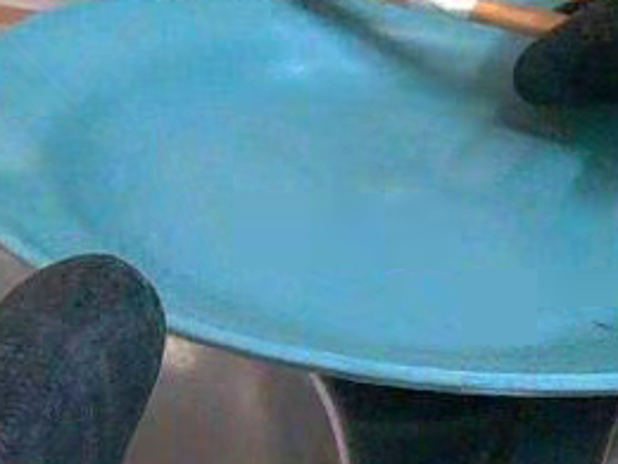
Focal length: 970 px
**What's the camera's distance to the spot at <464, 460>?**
18.4 centimetres

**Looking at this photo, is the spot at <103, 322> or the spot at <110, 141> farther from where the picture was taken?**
The spot at <110, 141>

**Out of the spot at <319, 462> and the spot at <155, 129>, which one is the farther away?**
The spot at <155, 129>

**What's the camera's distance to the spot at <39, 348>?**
7.7 centimetres

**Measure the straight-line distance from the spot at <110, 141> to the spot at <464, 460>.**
12.8 centimetres

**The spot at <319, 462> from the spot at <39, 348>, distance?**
13.0 centimetres

